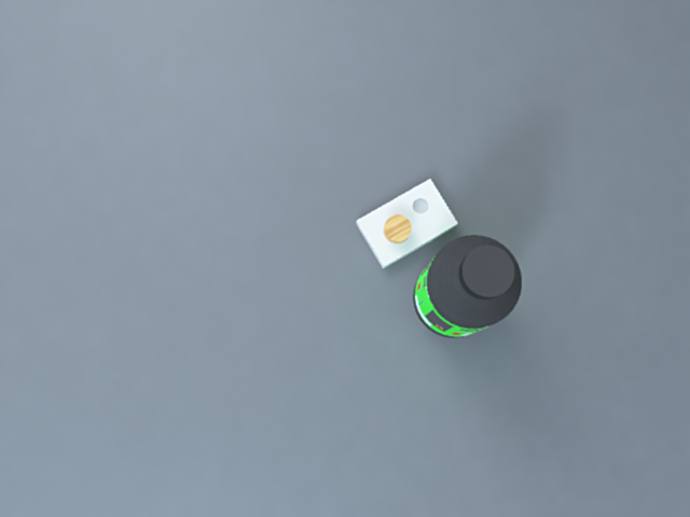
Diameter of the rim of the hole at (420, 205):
1.2 cm
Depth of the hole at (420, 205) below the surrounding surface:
0.6 cm
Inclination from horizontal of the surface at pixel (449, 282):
58°
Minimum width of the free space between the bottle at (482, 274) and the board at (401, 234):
1.5 cm
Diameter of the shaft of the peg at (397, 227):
1.9 cm
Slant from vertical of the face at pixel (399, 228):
90°
